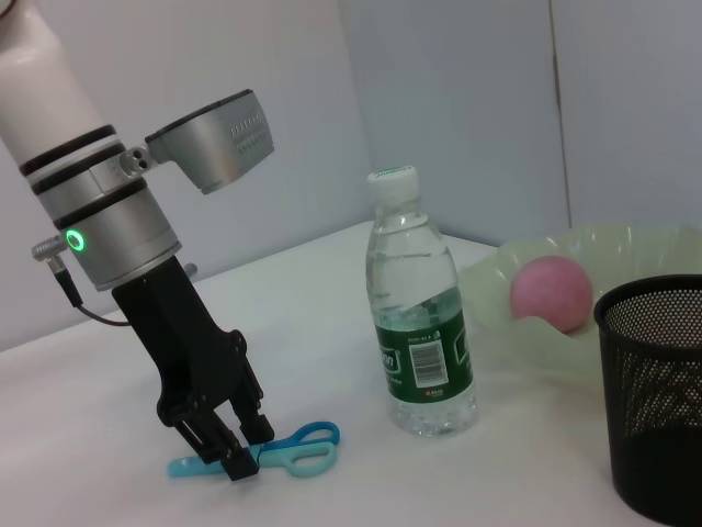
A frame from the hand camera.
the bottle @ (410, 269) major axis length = 7.1 inches
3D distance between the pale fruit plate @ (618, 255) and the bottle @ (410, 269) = 9.8 inches
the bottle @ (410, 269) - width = 2.3 inches
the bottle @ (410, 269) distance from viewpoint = 16.2 inches
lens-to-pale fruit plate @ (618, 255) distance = 22.5 inches
